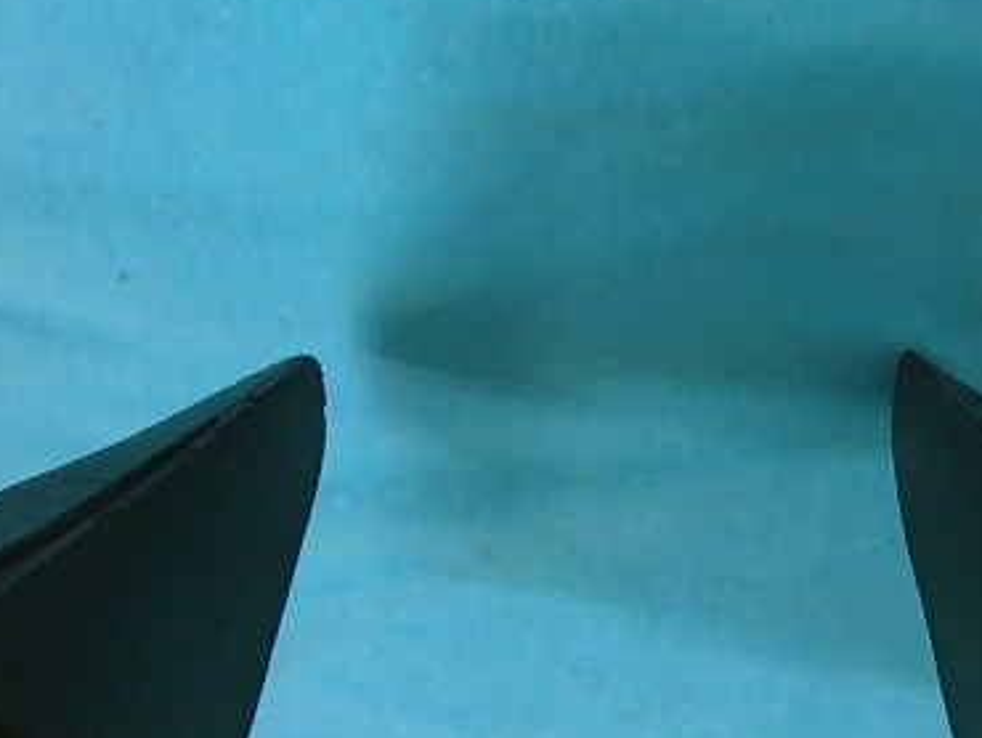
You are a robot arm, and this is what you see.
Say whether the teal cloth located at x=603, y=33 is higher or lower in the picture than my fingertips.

higher

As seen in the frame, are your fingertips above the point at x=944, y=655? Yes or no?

yes

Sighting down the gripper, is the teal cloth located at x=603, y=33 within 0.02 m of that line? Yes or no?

no

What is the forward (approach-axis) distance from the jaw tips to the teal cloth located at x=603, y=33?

3.0 cm

